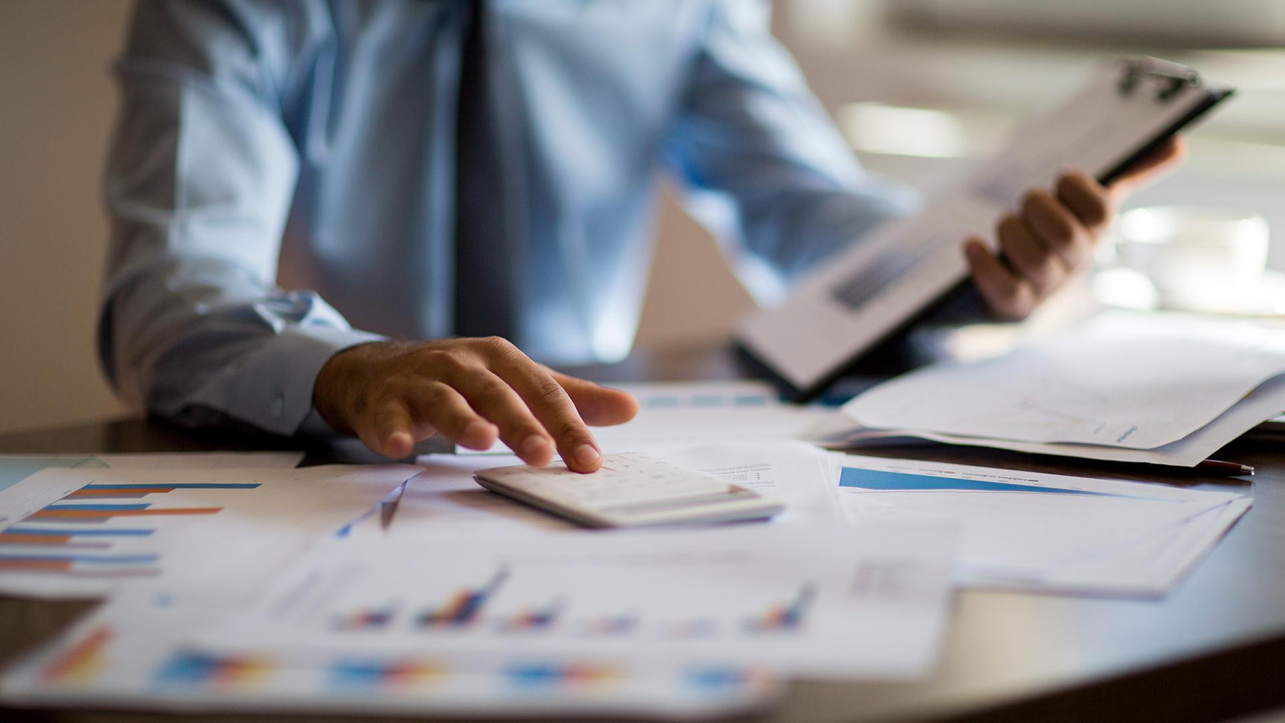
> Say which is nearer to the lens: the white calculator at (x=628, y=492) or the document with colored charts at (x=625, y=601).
the document with colored charts
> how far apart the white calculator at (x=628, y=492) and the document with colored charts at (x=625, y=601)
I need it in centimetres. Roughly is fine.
10cm
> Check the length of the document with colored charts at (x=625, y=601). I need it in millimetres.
258mm
